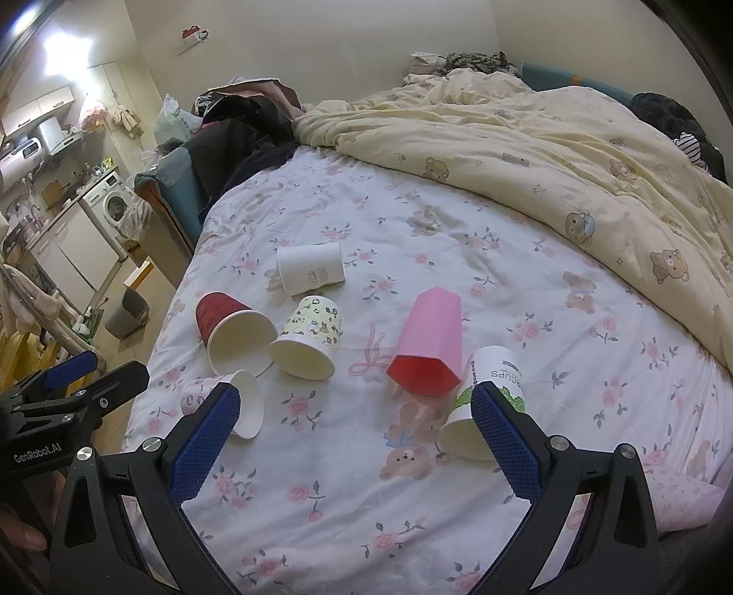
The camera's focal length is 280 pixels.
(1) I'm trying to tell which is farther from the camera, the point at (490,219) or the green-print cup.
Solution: point at (490,219)
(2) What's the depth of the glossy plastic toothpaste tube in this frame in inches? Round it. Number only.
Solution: Not found
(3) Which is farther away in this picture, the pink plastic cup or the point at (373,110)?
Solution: point at (373,110)
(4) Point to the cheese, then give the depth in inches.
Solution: Can't see any cheese
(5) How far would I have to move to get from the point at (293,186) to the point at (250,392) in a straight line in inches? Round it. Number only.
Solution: 20
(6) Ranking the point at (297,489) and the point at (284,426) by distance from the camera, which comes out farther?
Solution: point at (284,426)
